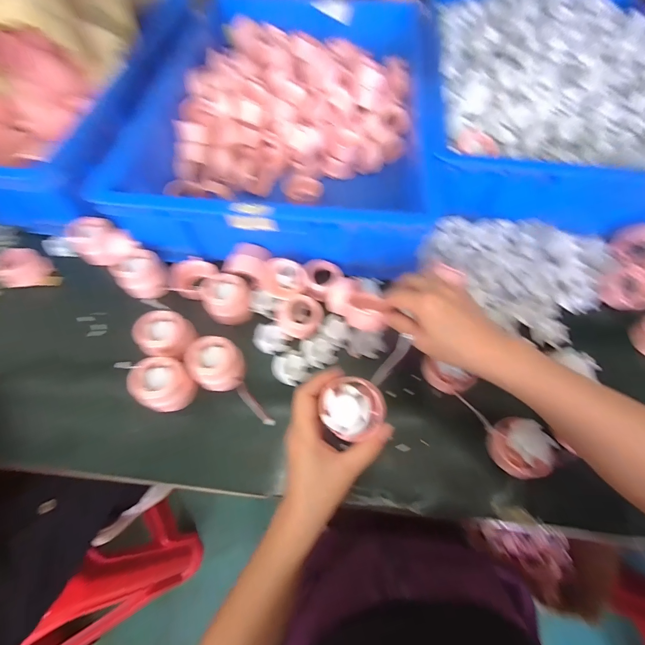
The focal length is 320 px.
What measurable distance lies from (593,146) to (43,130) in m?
0.87

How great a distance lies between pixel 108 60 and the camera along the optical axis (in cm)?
51.9

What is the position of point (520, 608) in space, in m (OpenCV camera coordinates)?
(0.241, 0.348, 0.393)

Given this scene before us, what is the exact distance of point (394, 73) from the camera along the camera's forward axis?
1.892 feet

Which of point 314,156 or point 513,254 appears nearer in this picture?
point 513,254

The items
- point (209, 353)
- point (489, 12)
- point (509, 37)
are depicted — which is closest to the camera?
point (209, 353)

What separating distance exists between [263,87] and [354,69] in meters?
0.15

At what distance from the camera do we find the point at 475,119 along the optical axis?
0.47m

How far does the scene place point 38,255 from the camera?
460 mm

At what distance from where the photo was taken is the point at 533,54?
0.45 meters

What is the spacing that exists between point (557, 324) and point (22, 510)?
766 mm

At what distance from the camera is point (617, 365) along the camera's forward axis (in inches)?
16.81

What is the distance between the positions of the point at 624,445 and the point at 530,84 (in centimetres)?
47.6

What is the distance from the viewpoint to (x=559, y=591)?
74.0cm

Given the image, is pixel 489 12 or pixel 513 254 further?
pixel 489 12

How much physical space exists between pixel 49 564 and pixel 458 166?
0.80 metres

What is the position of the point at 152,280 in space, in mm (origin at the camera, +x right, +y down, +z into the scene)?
(-235, -59, 446)

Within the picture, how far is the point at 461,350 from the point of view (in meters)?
0.30

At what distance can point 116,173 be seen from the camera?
0.47 m

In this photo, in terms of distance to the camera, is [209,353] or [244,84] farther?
[244,84]

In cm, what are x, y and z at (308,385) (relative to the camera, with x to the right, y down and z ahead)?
(-1.4, 5.9, 30.2)

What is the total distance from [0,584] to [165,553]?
1.350 feet

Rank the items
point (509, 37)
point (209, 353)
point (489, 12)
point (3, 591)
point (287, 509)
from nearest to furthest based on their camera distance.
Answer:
point (287, 509) < point (209, 353) < point (3, 591) < point (509, 37) < point (489, 12)
